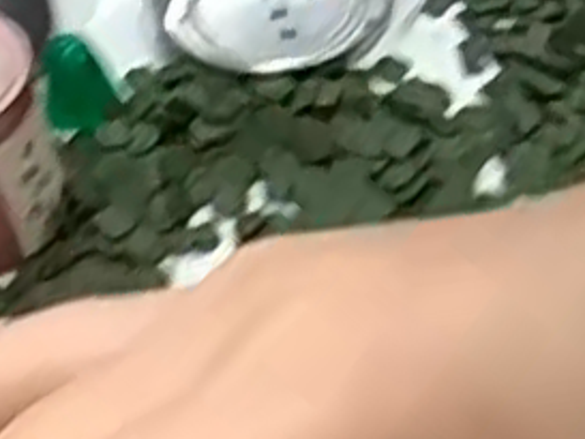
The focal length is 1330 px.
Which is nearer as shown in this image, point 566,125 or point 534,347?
point 534,347

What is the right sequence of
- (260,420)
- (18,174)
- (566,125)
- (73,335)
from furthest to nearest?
(566,125), (18,174), (73,335), (260,420)

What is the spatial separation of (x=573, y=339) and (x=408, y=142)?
0.793ft

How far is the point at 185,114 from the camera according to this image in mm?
401

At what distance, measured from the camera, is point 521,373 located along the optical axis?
5.91 inches

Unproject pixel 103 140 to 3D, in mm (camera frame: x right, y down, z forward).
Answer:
(-56, -24, 396)

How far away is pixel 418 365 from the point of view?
0.486ft

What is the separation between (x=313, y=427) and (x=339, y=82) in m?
0.271

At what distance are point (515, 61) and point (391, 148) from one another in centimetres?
5.5

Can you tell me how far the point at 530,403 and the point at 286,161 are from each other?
0.247 meters

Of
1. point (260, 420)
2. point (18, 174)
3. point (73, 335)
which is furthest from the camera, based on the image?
point (18, 174)

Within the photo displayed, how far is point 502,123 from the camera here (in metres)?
0.402

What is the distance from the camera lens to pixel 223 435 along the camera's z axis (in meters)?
0.146

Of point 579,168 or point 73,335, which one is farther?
point 579,168

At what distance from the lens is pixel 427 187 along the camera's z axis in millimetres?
381

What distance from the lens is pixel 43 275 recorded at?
0.375 m

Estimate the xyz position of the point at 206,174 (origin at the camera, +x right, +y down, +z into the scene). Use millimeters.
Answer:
(-25, -13, 392)

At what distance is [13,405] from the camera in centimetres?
17.6

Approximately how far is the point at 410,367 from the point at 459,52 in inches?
11.33

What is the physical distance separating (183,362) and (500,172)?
25.1 centimetres

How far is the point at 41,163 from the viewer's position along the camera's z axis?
0.358 metres

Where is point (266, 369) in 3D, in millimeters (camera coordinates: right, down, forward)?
(-3, 17, 150)
